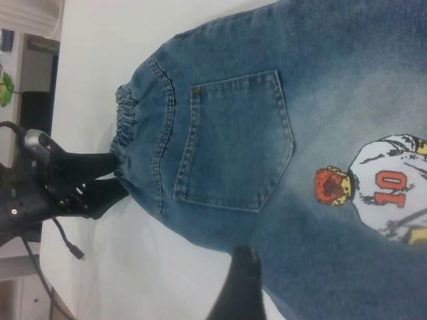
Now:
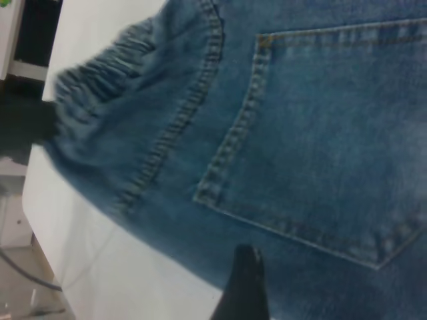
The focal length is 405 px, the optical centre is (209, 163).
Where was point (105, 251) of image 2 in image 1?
[104, 281]
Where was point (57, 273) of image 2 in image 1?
[73, 311]
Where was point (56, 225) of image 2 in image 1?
[68, 273]
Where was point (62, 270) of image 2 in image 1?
[76, 307]
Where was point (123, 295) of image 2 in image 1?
[120, 309]
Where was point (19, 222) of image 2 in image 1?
[36, 300]
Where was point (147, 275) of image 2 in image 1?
[133, 289]
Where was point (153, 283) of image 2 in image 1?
[138, 293]
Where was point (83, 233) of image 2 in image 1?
[88, 273]
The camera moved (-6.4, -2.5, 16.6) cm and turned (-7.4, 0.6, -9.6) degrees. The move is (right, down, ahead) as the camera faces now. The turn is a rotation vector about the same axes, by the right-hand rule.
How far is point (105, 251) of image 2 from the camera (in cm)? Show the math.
Same point in image 1: (104, 281)
Lens distortion: small
With the camera's turn undone = (104, 281) rotated by (7.4, -0.6, 9.6) degrees = (89, 208)
Parallax in y = 208 - 251 = -43 px
Pixels from centre = 208 - 163 = 45 px
Depth = (focal length × move down - pixels from centre × move ahead) / parallax = (405 × (-2.5) - 45 × 16.6) / (-43) = (-1012.5 - 747) / (-43) = -1759.5 / (-43) = 40.9 cm
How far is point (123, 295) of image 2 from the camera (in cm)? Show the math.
Same point in image 1: (120, 309)
Lens distortion: small
With the camera's turn undone = (120, 309) rotated by (7.4, -0.6, 9.6) degrees = (101, 236)
Parallax in y = 236 - 295 = -59 px
Pixels from centre = 236 - 163 = 73 px
Depth = (focal length × move down - pixels from centre × move ahead) / parallax = (405 × (-2.5) - 73 × 16.6) / (-59) = (-1012.5 - 1211.8) / (-59) = -2224.3 / (-59) = 37.7 cm
